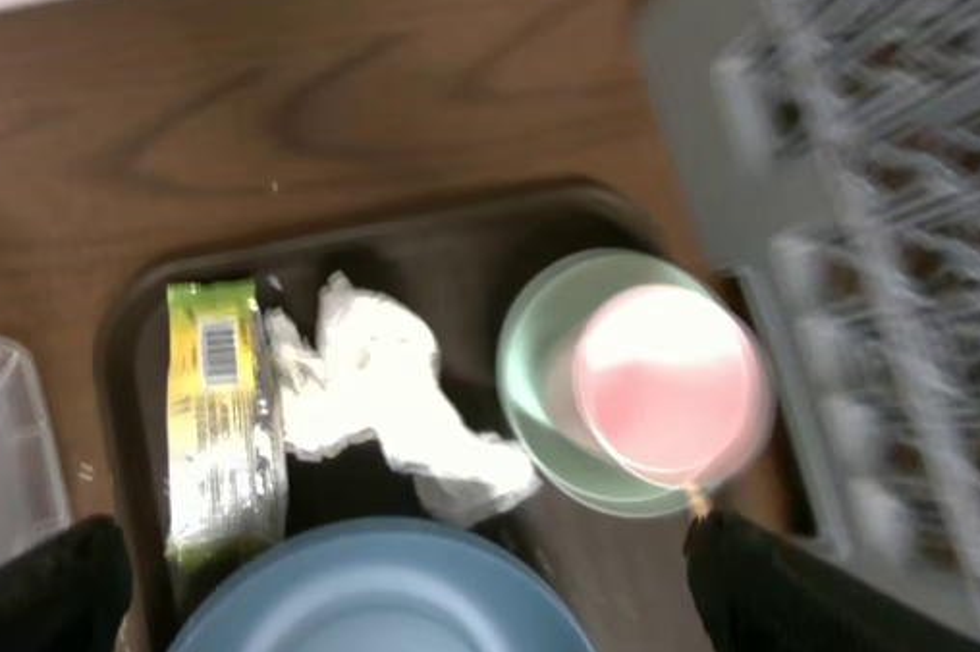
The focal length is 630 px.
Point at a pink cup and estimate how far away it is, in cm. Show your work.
Location: (674, 400)
Edges: (606, 452), (737, 321)
Size in the image = √((737 − 606)² + (452 − 321)²) = 185 px
Actual size ≈ 7.7 cm
Depth = focal length × actual size ÷ size in the image = 630 × 7.7 ÷ 185 = 26.2 cm
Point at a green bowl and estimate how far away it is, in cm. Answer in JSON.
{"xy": [558, 301], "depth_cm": 29.7}
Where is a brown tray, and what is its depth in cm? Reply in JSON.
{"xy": [454, 257], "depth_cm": 34.3}
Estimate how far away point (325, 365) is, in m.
0.289
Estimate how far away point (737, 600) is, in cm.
8.3
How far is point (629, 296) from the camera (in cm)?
25.3
